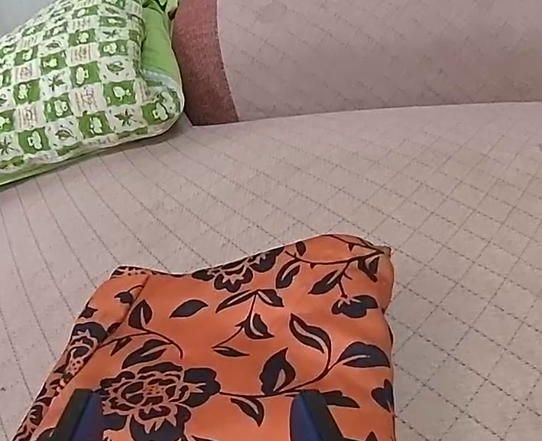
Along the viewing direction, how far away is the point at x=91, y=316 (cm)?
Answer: Around 32 centimetres.
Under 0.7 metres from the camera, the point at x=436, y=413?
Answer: yes
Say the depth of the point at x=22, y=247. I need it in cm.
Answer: About 53 centimetres.
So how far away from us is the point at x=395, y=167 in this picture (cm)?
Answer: 54 centimetres, roughly.
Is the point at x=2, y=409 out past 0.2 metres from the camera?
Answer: yes
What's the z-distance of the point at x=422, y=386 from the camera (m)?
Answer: The camera is 0.31 metres from the point at x=422, y=386.
